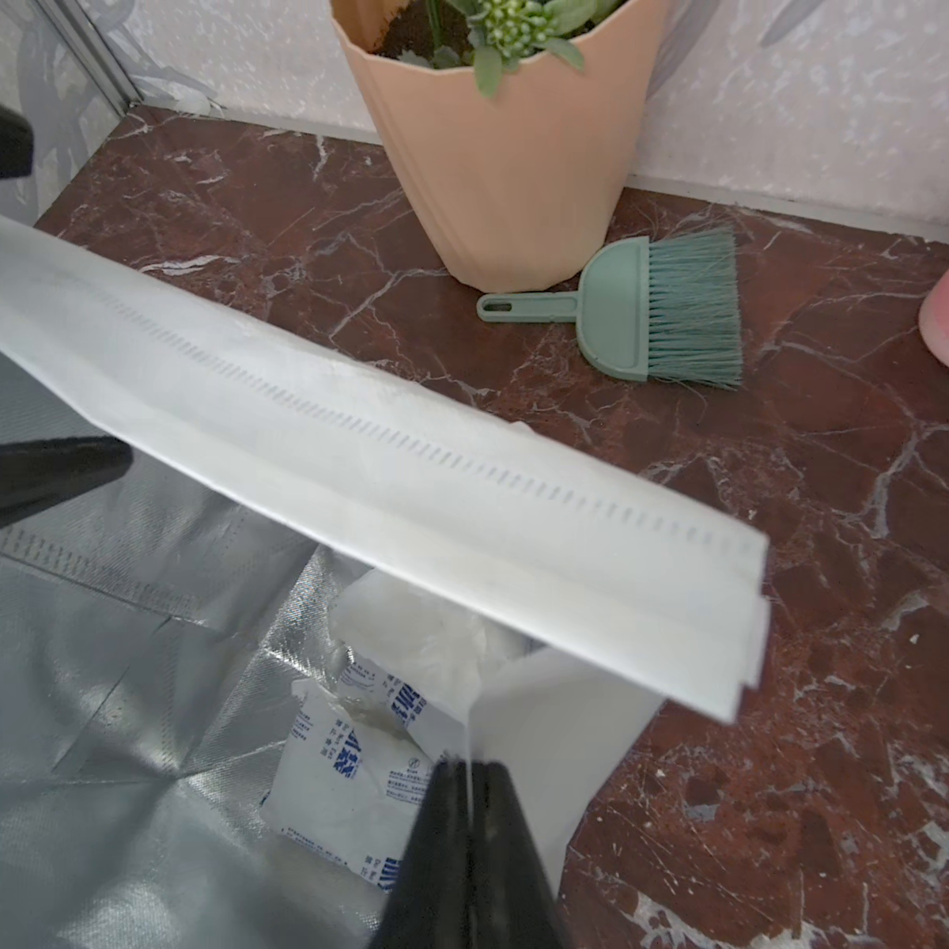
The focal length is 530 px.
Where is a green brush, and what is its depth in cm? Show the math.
Location: (650, 304)
Edges: (526, 322), (737, 307)
Size in pixels = √((737 − 526)² + (322 − 307)²) = 212 px
Physical size ≈ 15.4 cm
Depth = focal length × physical size / size in pixels = 530 × 15.4 / 212 = 38.5 cm
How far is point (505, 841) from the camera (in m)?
0.07
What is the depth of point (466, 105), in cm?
28.0
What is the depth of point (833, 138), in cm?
40.3
